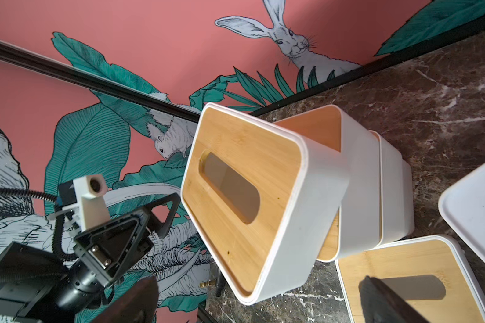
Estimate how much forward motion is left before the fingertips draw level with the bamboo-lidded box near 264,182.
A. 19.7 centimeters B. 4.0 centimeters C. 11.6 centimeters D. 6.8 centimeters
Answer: D
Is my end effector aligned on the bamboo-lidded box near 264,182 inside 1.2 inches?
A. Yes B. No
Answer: A
